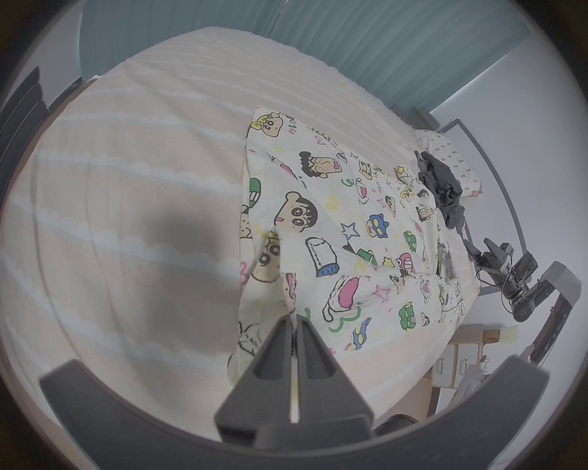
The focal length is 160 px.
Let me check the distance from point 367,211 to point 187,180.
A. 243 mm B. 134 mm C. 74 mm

A

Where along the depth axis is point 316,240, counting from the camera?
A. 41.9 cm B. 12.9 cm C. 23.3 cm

B

